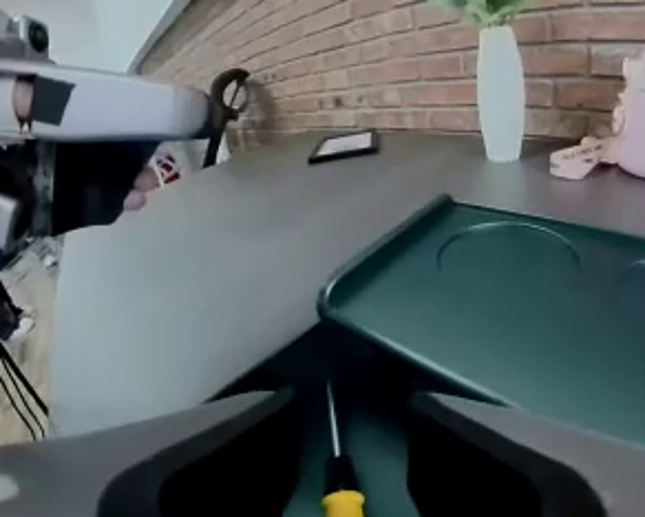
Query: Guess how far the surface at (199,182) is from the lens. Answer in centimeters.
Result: approximately 81.0 centimeters
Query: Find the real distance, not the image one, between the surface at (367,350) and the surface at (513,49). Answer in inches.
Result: approximately 18.7 inches
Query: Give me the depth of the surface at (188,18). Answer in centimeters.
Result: approximately 143.0 centimeters
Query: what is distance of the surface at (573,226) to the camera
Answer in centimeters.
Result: approximately 17.5 centimeters
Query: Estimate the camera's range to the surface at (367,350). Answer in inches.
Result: approximately 6.8 inches
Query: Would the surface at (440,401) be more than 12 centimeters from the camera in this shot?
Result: no
